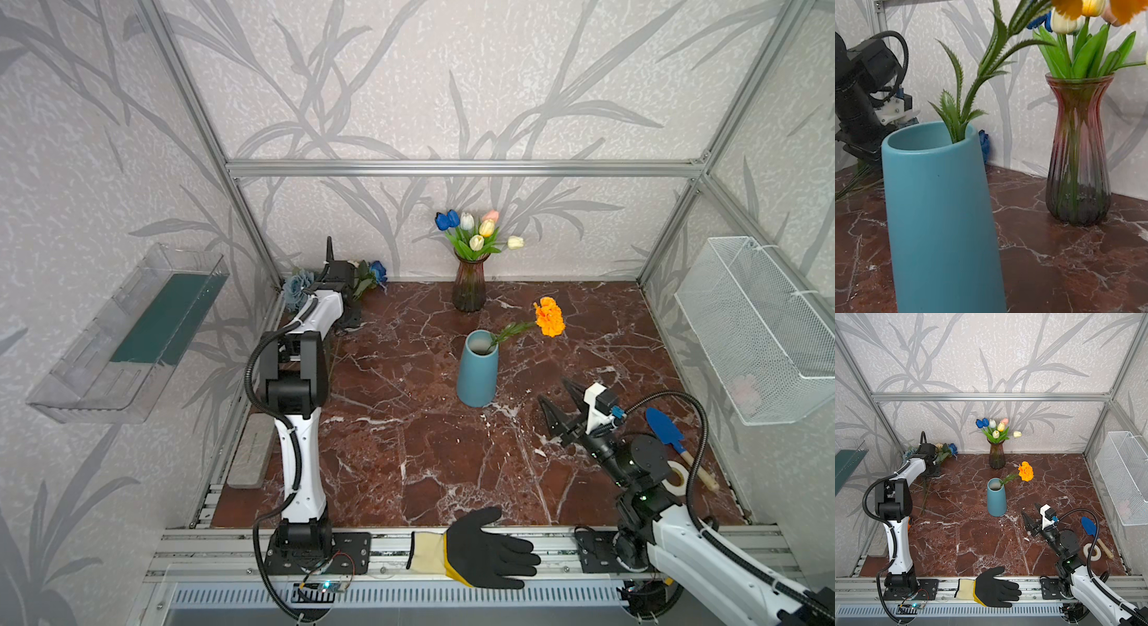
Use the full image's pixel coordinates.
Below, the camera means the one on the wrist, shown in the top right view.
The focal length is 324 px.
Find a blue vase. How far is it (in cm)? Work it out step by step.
Location: (947, 275)
Opposite edges: (893, 273), (1000, 259)
Span in the image = √((1000 - 893)² + (273 - 259)²) = 108 px
Physical span ≈ 8.4 cm
Depth = focal length · physical span / span in the image = 324 · 8.4 / 108 = 25.2 cm
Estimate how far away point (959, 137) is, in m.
0.232
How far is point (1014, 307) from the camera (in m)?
0.372
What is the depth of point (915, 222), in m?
0.227
